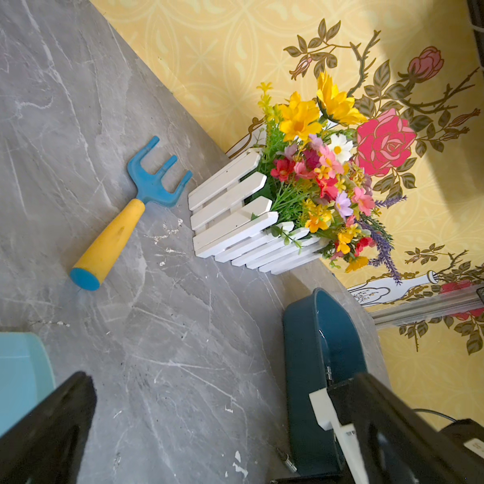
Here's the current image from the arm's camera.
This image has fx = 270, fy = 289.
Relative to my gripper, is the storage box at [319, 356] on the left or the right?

right

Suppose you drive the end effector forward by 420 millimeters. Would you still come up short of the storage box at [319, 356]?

no

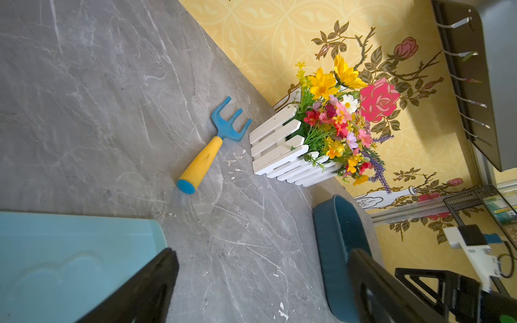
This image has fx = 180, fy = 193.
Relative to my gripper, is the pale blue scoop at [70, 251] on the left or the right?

left

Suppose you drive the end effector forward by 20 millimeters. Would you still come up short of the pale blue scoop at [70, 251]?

yes

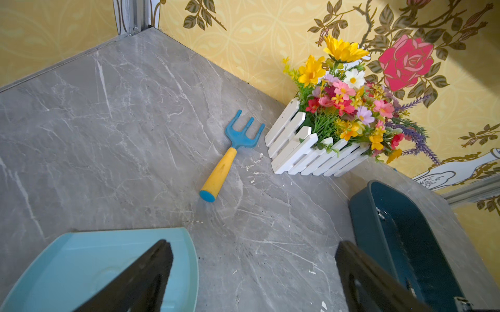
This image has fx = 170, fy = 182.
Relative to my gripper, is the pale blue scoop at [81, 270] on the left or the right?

left

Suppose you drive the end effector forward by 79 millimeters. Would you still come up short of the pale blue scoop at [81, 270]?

no

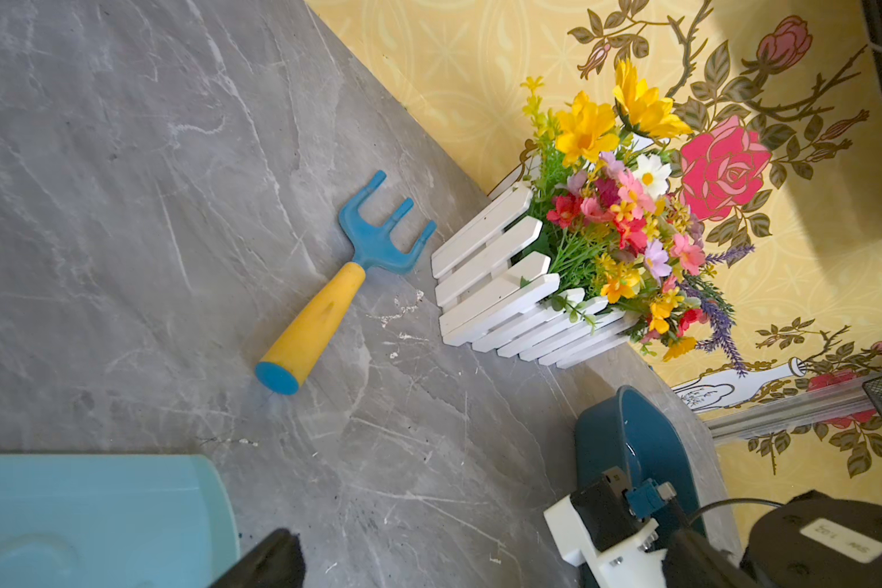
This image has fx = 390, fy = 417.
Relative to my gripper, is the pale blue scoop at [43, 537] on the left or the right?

left

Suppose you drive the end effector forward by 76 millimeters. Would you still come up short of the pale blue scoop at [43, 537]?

no

